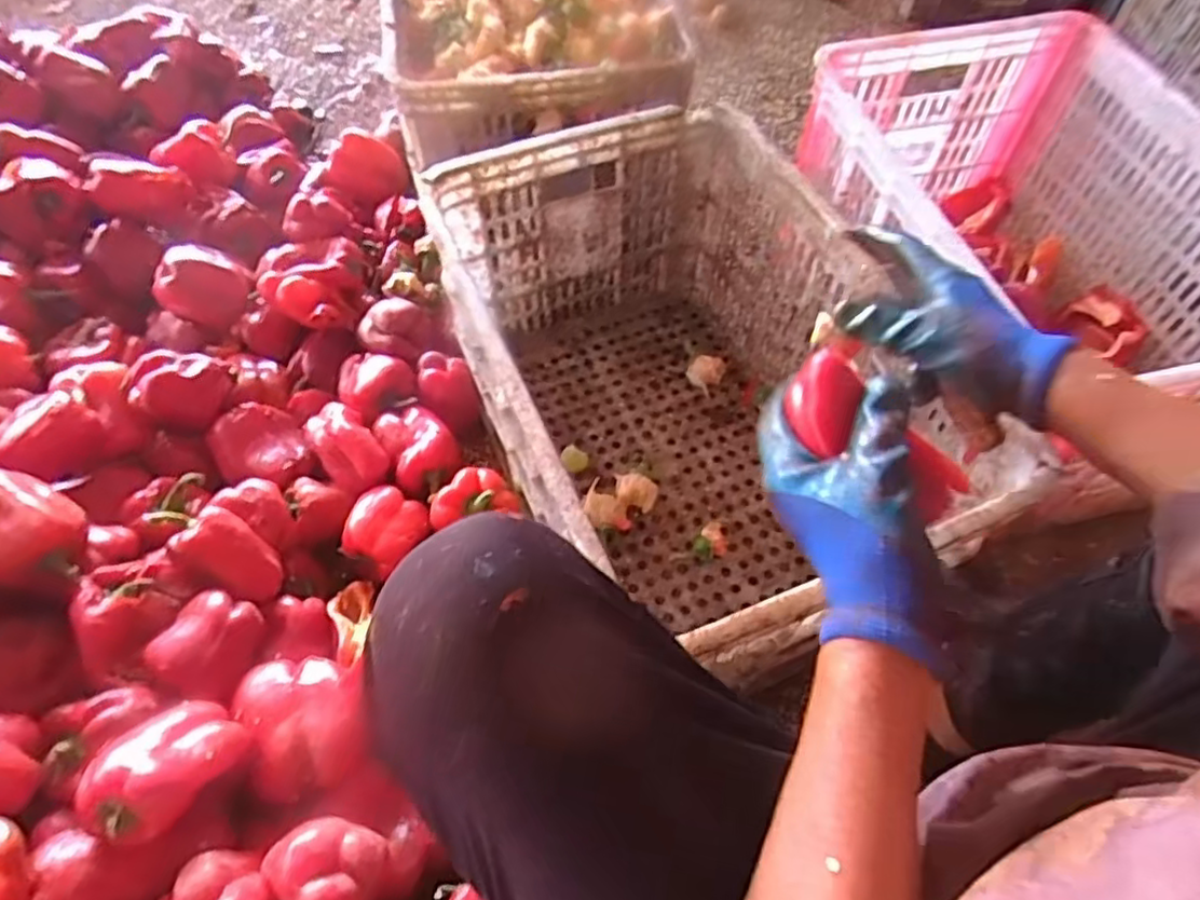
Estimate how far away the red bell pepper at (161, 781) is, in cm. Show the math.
Edge pixels: (88, 830), (225, 709)
True size ≈ 13.7 cm
Apparent size = √((225 − 88)² + (830 − 709)²) = 183 px
Focal length ≈ 710 px
Depth = focal length × true size ÷ apparent size = 710 × 13.7 ÷ 183 = 53.2 cm
